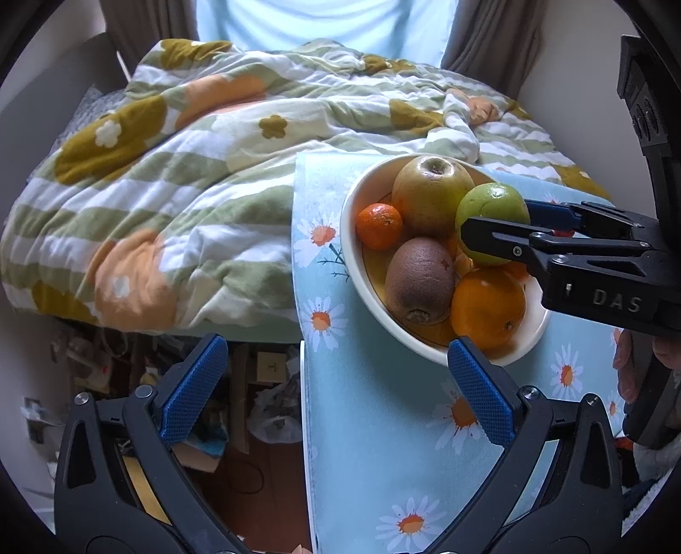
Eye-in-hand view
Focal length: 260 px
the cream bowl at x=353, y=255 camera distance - 0.172 m
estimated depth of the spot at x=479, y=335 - 0.144 m
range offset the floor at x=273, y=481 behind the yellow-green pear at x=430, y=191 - 0.297 m
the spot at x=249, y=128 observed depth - 0.507 m
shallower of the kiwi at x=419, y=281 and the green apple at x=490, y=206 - the green apple
